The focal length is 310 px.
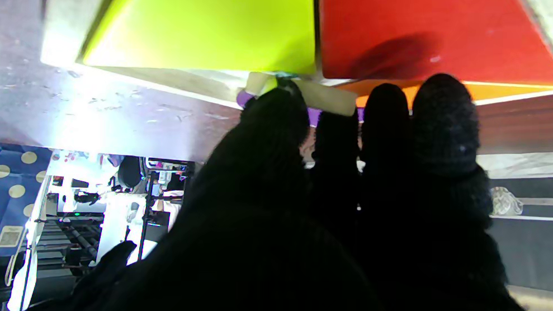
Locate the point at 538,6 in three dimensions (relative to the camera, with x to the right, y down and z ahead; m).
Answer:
(0.067, -0.038, 0.069)

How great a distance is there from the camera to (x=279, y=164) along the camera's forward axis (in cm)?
7.9

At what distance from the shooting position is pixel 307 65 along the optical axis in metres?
0.109

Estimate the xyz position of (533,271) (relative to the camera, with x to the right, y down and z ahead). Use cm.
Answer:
(32.6, 14.8, 36.0)

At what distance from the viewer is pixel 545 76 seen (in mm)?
99

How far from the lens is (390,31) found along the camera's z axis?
86mm

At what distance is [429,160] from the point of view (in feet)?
0.283

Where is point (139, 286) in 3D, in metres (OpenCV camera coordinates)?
(-0.024, 0.023, 0.057)

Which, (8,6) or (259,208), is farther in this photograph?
(8,6)

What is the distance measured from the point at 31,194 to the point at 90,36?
0.756 metres

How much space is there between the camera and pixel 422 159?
88 millimetres

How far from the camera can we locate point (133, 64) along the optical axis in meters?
0.120

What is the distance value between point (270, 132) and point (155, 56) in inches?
2.24

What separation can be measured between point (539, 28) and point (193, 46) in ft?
0.343

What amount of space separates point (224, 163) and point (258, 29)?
0.042 meters

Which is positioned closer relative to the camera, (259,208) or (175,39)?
(259,208)

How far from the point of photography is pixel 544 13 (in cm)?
7.0

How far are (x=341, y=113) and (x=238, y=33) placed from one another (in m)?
0.051

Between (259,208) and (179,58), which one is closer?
(259,208)

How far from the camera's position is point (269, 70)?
114mm
